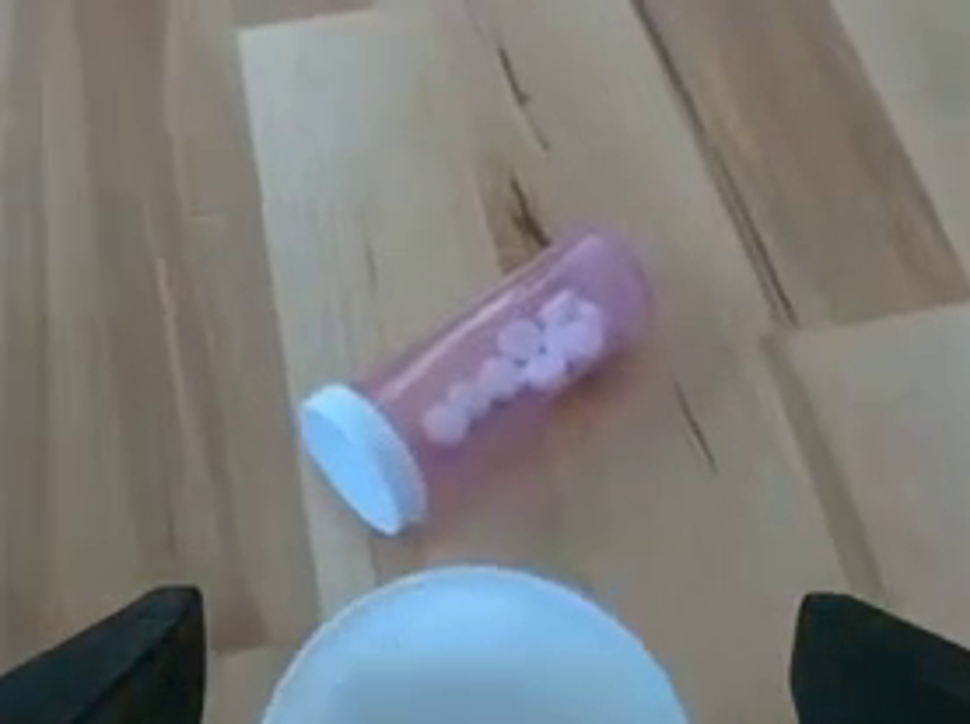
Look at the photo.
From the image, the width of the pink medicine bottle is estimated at 24 millimetres.
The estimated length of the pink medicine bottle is 67 millimetres.
